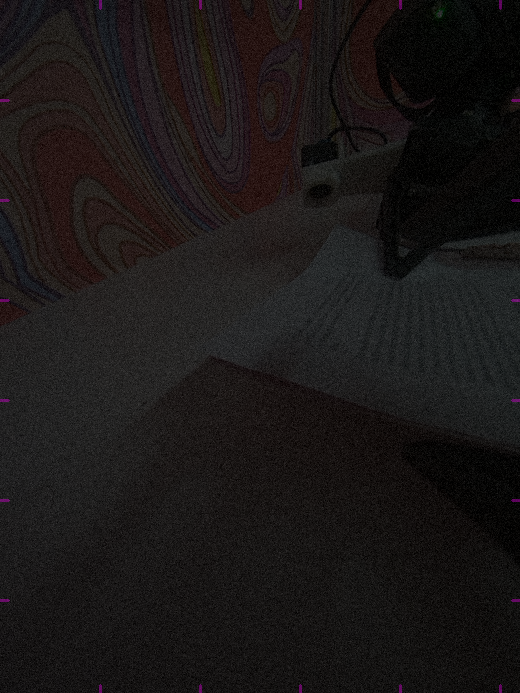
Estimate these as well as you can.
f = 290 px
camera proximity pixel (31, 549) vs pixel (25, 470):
Pixel (31, 549)
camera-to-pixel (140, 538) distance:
10.6 cm
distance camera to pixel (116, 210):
38.2 cm
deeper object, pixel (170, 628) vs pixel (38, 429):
Pixel (38, 429)
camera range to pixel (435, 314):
19.0 cm
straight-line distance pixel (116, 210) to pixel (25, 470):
35.2 cm
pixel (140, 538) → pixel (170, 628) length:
2.9 cm
